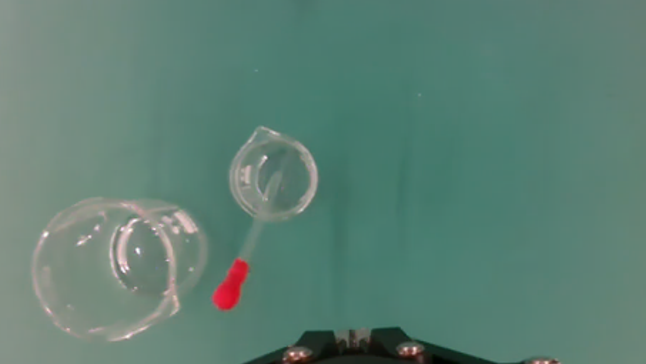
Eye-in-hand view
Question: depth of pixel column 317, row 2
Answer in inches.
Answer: 20.1 inches or so.

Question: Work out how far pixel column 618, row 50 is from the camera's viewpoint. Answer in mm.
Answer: Looks like 498 millimeters.

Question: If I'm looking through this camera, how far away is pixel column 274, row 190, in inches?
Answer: 20.1 inches from the camera.

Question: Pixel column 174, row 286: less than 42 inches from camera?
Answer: yep

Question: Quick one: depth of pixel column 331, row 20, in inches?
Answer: Estimated at 20.1 inches.

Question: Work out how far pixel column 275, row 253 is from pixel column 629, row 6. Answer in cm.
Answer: Just about 34.2 centimeters.

